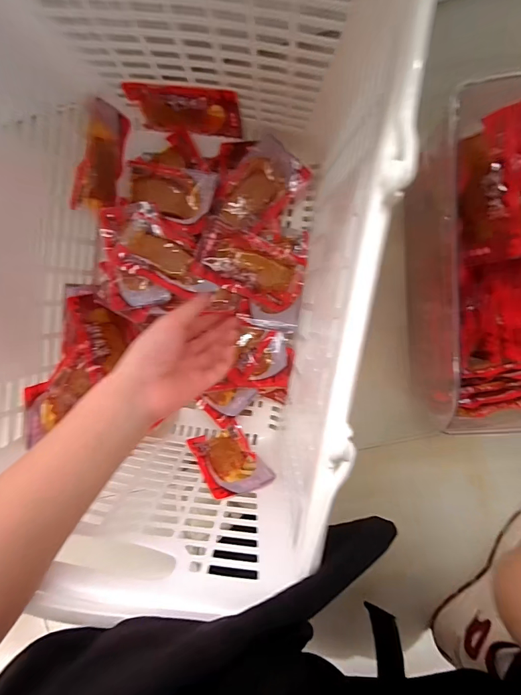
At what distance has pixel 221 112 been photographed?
0.384 m

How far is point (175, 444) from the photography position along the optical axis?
1.444ft

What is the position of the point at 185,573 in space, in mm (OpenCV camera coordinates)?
(-55, 166, 277)

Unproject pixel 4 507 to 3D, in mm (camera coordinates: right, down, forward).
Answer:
(-155, 96, 227)

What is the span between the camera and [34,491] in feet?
0.783

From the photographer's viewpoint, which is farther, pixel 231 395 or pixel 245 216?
pixel 231 395

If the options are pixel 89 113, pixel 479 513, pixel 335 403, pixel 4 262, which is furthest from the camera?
pixel 479 513

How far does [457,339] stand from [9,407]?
43.7cm

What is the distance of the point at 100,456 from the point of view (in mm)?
267

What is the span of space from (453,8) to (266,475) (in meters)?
0.535

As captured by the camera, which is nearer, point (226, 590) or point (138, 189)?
point (226, 590)

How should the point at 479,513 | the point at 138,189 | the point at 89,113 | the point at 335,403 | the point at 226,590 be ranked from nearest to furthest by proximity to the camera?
the point at 335,403 < the point at 226,590 < the point at 89,113 < the point at 138,189 < the point at 479,513

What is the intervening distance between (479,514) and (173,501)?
371mm

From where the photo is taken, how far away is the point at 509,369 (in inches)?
14.66

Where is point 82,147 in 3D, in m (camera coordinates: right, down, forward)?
(-0.176, -0.198, 0.372)

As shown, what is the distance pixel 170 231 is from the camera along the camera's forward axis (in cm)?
41.1

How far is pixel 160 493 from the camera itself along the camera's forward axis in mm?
356

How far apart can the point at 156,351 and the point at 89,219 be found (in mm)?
204

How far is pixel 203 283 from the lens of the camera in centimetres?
40.7

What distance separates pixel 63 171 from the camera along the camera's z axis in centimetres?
36.0

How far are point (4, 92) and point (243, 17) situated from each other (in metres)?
0.191

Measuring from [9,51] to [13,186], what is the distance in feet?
0.316
